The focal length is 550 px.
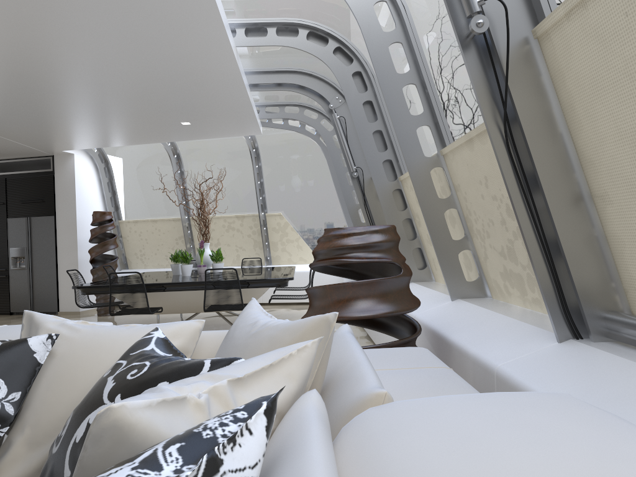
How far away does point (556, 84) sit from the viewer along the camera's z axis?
6.70 ft

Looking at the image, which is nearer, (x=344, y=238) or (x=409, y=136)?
(x=344, y=238)

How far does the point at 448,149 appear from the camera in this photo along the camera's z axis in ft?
11.5

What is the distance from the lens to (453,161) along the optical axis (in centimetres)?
351

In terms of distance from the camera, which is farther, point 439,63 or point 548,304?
point 439,63

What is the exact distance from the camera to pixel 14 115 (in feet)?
23.0

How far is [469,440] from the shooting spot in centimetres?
83

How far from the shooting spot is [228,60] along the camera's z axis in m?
5.22

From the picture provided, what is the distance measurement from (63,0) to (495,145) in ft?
10.6

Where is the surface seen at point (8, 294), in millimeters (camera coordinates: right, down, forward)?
(-5755, 1033, 10237)

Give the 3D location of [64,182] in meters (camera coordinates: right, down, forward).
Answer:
(-4.60, -1.01, 9.98)

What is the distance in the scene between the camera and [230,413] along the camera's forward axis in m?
0.78

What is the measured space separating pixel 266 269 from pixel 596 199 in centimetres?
669

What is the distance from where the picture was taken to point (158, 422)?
0.80 m

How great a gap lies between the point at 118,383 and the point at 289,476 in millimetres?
741

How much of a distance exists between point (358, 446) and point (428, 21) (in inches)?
117

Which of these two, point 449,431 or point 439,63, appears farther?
point 439,63

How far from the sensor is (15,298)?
33.5 ft

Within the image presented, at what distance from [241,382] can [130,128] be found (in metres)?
7.67

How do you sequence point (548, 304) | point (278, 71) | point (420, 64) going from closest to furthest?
point (548, 304) → point (420, 64) → point (278, 71)

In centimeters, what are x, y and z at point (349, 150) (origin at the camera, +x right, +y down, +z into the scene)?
(39, -107, 671)

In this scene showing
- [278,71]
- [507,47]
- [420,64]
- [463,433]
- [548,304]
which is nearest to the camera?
[463,433]

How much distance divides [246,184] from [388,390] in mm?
8921
